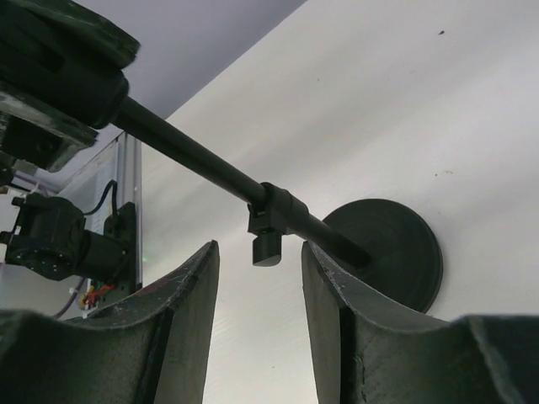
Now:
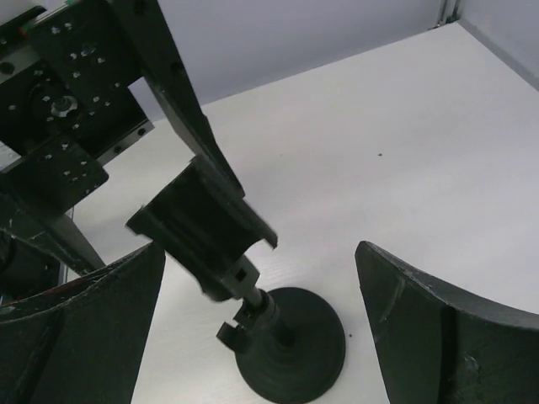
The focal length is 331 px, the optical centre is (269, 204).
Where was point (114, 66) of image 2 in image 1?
out of view
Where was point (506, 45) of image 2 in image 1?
out of view
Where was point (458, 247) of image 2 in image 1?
out of view
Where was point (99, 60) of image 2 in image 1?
out of view
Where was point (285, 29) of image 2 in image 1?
out of view
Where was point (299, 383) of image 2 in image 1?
hidden
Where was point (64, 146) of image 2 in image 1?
out of view
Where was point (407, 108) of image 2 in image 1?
out of view
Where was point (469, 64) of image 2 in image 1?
out of view
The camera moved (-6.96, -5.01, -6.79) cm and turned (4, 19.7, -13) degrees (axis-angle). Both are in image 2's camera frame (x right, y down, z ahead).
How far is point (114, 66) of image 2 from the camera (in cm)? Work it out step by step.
In image 1: out of view, so can't triangulate
Depth by eye ≈ 17.8 cm
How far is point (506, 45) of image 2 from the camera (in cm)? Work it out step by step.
In image 1: out of view, so can't triangulate
Depth by eye ≈ 52.9 cm
